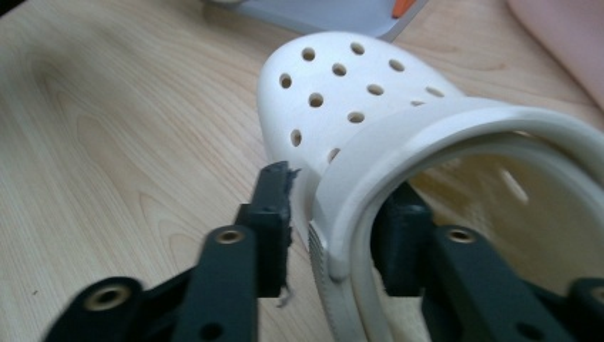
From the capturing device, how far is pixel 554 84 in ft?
0.615

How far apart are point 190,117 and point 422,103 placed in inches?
7.61

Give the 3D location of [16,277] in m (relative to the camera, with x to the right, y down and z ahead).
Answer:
(-0.194, 0.073, 0.210)

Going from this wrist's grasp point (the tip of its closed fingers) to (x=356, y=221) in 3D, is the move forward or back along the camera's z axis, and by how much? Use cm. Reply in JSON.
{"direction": "back", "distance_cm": 3.4}

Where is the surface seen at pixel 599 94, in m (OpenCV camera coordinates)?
(0.166, -0.042, 0.172)

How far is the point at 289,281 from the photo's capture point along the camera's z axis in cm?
16.6

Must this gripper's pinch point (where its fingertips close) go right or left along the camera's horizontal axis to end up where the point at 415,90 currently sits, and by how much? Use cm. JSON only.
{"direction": "right", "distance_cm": 3.4}

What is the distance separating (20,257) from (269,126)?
0.220 metres

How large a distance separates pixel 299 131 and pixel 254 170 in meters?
0.100

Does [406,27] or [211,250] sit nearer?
[211,250]

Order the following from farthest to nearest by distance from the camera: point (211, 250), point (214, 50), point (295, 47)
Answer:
point (214, 50) → point (295, 47) → point (211, 250)

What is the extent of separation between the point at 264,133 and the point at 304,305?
0.090 meters

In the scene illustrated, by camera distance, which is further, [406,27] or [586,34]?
[406,27]

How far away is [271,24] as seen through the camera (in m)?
0.283

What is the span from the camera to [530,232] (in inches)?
5.18

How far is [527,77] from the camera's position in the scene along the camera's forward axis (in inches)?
7.65

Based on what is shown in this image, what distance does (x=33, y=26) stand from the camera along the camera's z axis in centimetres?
40.1

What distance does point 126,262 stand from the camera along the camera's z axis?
19.5 cm

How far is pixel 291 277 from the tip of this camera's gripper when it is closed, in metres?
0.076

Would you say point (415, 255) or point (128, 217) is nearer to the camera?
point (415, 255)

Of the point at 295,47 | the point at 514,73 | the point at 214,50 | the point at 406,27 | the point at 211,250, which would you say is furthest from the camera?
the point at 214,50

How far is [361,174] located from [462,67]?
0.178 metres

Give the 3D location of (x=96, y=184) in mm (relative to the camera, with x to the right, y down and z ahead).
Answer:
(-157, 11, 236)

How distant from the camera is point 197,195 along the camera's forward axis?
0.682ft

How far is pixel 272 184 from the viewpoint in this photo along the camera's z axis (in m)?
0.088

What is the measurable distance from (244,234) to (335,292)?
30mm

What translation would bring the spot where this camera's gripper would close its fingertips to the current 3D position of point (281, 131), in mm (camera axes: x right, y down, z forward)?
(-17, -22, 7)
